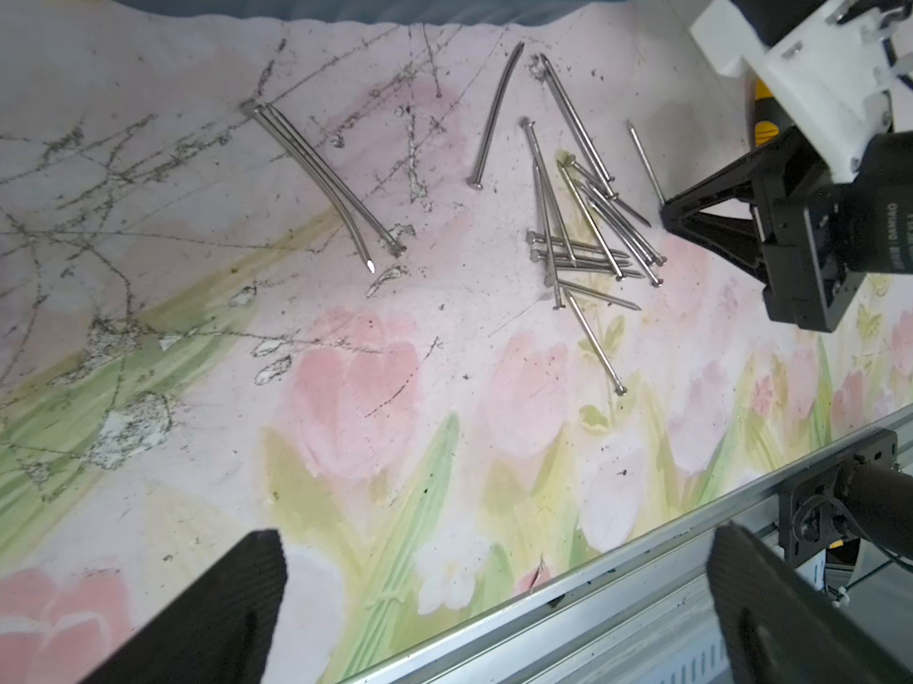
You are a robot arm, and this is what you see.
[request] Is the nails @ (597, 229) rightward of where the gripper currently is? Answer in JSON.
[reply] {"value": true}
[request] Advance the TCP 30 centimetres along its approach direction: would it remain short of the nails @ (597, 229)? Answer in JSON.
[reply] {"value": false}
